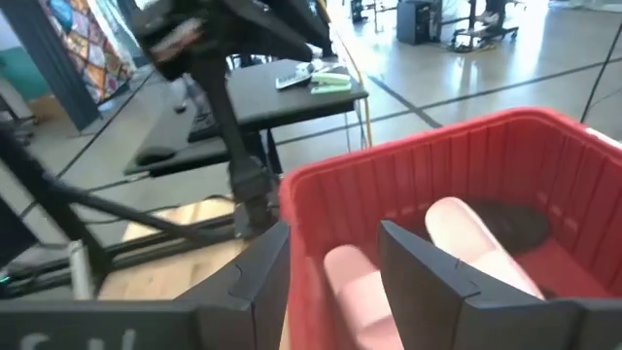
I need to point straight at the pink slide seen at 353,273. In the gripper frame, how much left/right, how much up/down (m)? right 0.062 m and down 0.272 m
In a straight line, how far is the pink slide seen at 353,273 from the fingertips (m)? 0.432 m
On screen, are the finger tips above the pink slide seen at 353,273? yes
